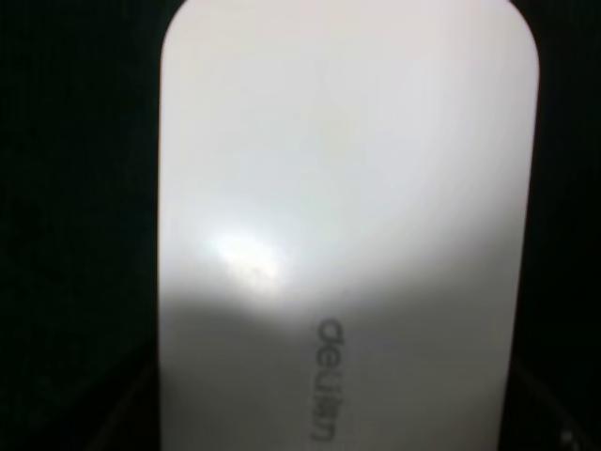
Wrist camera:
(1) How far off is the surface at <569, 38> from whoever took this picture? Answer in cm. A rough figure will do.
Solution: 14 cm
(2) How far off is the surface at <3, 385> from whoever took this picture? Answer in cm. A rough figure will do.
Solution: 15 cm
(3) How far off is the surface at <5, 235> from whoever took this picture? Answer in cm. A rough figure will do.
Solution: 15 cm
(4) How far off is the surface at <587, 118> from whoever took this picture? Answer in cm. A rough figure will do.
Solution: 14 cm
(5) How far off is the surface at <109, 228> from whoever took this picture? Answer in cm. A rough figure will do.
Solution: 15 cm
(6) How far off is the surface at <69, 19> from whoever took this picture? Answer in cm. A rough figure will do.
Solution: 15 cm
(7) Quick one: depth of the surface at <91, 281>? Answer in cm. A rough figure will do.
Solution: 15 cm
